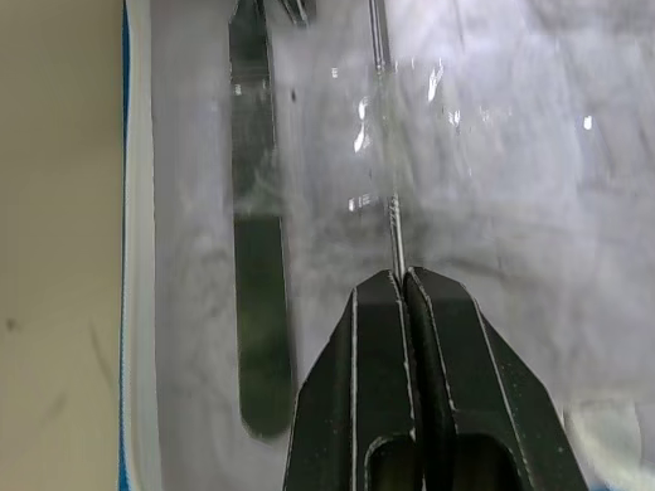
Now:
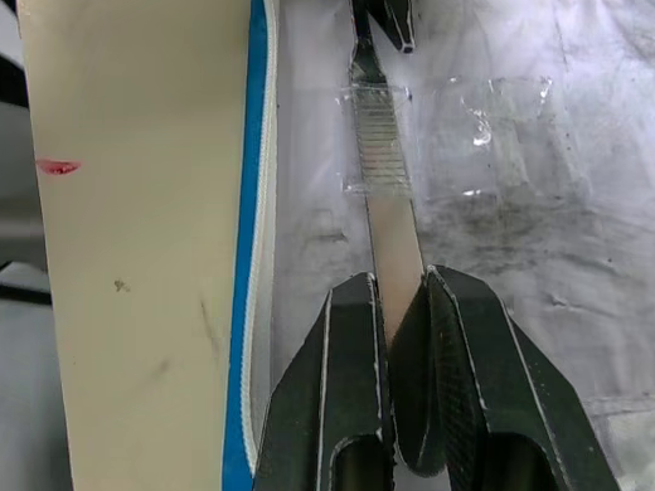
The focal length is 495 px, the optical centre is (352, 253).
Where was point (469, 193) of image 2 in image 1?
[353, 203]
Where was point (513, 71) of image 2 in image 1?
[405, 55]
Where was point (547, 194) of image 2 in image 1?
[434, 198]
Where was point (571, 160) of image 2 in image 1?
[462, 156]
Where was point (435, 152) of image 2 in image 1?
[319, 158]
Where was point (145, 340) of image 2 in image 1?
[40, 376]
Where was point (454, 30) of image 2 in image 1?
[339, 13]
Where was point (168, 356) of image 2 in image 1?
[63, 391]
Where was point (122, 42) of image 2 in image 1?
out of view
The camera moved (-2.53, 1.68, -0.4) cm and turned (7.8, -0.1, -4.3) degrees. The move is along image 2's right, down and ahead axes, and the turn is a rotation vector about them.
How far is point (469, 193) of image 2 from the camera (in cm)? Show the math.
Match in image 1: (353, 203)
Lens distortion: small
Corrected for the turn = (353, 203) rotated by (-7.8, 0.1, 4.3) degrees = (355, 271)
Shift in x = 355 - 469 = -114 px
Pixels from centre = 355 - 352 = 3 px
Depth = (focal length · move right - pixels from centre · move ahead) / shift = (495 · (-2.53) - 3 · (-0.4)) / (-114) = (-1252.35 - (-1.2)) / (-114) = -1251.15 / (-114) = 11.0 cm
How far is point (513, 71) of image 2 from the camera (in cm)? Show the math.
Match in image 1: (405, 55)
Lens distortion: small
Corrected for the turn = (405, 55) rotated by (-7.8, 0.1, 4.3) degrees = (415, 134)
Shift in x = 415 - 513 = -98 px
Pixels from centre = 415 - 352 = 63 px
Depth = (focal length · move right - pixels from centre · move ahead) / shift = (495 · (-2.53) - 63 · (-0.4)) / (-98) = (-1252.35 - (-25.2)) / (-98) = -1227.15 / (-98) = 12.5 cm
